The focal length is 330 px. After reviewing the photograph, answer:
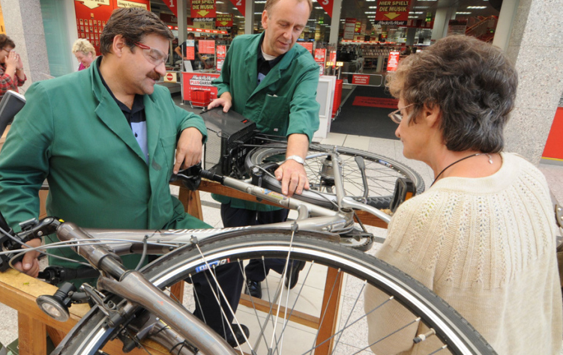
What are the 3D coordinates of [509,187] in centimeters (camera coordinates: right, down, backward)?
(50, 2, -72)

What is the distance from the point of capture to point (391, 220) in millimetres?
762

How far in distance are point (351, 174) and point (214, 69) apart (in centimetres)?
597

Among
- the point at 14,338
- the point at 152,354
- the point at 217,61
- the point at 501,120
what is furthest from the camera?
the point at 217,61

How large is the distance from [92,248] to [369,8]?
1782 cm

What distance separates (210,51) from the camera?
7302 mm

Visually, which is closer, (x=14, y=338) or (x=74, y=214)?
(x=74, y=214)

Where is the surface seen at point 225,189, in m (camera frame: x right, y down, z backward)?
(-0.25, 0.05, -1.45)

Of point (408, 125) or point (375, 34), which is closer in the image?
point (408, 125)

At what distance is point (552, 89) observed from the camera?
3923 mm

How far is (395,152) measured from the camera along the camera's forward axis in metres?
5.27

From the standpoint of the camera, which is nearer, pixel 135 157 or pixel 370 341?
pixel 370 341

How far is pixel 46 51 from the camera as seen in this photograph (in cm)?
660

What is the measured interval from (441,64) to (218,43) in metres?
7.27

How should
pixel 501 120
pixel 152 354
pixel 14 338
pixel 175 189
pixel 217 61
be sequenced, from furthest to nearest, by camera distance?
1. pixel 217 61
2. pixel 175 189
3. pixel 14 338
4. pixel 501 120
5. pixel 152 354

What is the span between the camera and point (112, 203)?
113 cm

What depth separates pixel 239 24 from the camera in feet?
60.0

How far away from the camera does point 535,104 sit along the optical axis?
4026 millimetres

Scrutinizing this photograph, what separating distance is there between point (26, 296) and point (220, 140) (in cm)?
85

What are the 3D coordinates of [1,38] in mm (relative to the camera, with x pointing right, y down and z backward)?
(-3005, -1490, -3517)

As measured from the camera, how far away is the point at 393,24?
9.65 metres

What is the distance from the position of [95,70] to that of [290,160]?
0.74 metres

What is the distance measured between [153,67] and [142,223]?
553mm
